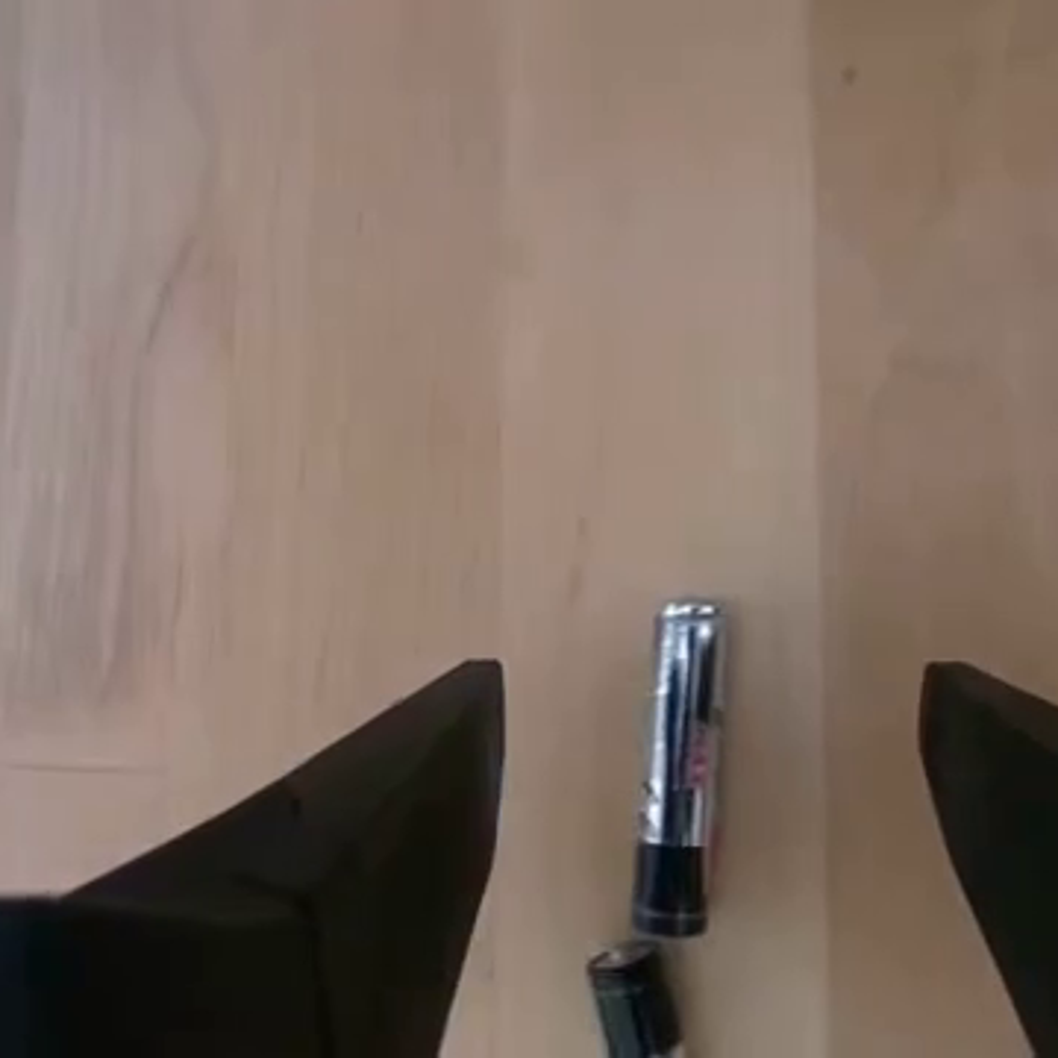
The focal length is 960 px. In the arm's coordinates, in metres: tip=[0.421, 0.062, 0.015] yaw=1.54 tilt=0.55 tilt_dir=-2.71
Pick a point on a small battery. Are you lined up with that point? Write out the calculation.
Small battery: pixel (692, 627)
Going straight down, the gripper lands at: (760, 699)
Offset right in the picture ≈ -0.008 m
Offset up in the picture ≈ 0.010 m
Picture right, in the arm's axes = (cos(yaw), sin(yaw)) = (cos(1.54), sin(1.54)) = (0.031, 1.000)
Picture up, in the arm's axes = (-sin(yaw), cos(yaw)) = (-1.000, 0.031)
Move = offset right × picture right + offset up × picture up = -0.008 × (0.031, 1.000) + 0.010 × (-1.000, 0.031) = (-0.010, -0.008) m
New position = tip + move = (0.421, 0.062) + (-0.010, -0.008) = (0.411, 0.054) m
Distance to move = √((-0.010)² + (-0.008)²) = 0.013 m
Lined up (within 0.02 m)? 0.013 < 0.02, so yes
